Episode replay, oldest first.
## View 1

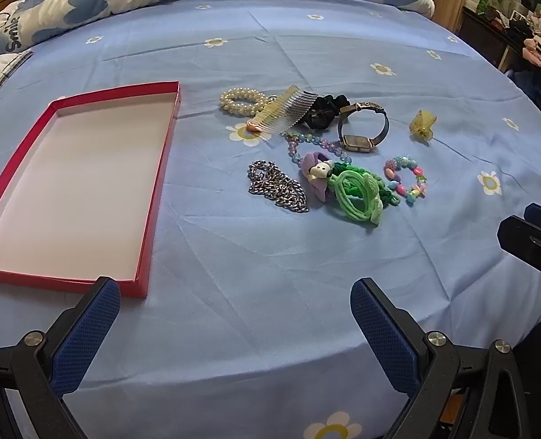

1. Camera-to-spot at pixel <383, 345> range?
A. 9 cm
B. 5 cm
A. 9 cm
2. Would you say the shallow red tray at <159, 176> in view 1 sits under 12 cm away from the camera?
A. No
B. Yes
A. No
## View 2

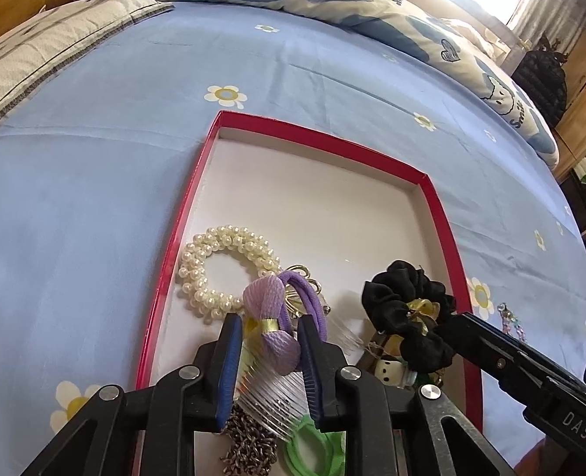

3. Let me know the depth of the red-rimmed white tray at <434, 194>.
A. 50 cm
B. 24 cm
B. 24 cm
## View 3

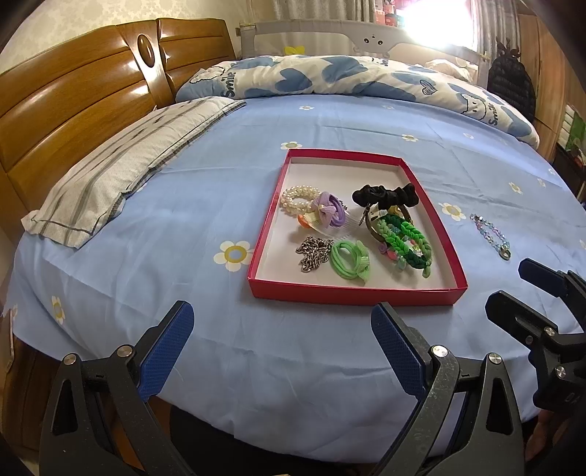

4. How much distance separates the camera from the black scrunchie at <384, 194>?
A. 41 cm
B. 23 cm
B. 23 cm
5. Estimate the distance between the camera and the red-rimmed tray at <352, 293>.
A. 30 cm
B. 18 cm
B. 18 cm
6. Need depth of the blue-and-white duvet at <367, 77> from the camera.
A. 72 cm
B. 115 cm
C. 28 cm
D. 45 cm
A. 72 cm
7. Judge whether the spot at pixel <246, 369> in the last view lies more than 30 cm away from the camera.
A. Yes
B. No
B. No
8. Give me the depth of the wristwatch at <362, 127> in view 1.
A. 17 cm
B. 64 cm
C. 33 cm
C. 33 cm
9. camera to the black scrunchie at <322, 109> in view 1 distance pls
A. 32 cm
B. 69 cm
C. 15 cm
A. 32 cm
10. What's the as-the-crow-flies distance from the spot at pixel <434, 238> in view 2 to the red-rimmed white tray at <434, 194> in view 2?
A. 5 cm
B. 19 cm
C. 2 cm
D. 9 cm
A. 5 cm
